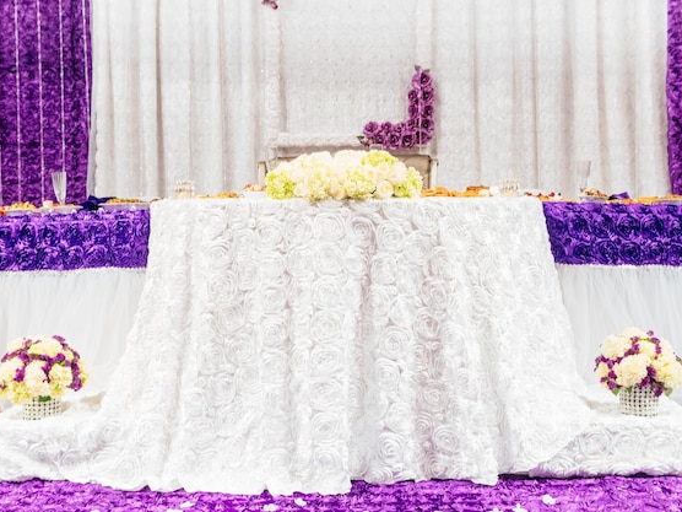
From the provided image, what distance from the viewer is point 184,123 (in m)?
5.98

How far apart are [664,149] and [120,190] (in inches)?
166

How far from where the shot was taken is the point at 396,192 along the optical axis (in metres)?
2.36

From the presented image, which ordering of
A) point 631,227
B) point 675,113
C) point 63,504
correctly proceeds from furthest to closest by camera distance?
point 675,113, point 631,227, point 63,504

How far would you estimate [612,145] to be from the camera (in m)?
5.89

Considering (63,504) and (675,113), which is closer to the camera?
(63,504)

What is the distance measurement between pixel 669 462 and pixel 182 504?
1.43m

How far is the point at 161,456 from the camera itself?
7.31ft

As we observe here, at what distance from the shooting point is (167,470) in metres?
2.19

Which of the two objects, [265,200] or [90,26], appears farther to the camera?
[90,26]

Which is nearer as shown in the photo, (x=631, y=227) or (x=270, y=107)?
(x=631, y=227)

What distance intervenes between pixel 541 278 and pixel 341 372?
777mm

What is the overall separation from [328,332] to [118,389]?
726 millimetres

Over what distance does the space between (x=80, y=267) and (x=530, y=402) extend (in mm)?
1814

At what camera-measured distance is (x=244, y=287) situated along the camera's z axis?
2.26 m

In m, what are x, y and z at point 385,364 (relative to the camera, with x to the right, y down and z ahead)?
(0.13, 0.31, 2.20)

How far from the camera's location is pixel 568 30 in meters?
6.03

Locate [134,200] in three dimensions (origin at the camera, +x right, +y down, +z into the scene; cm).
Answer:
(-92, -24, 338)

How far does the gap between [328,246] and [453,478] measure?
76 cm

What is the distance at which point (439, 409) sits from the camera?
223 cm

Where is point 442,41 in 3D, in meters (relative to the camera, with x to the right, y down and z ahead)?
(0.80, -1.69, 6.02)

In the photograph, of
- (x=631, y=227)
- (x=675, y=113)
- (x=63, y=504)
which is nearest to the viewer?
(x=63, y=504)

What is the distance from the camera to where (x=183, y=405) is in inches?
87.5
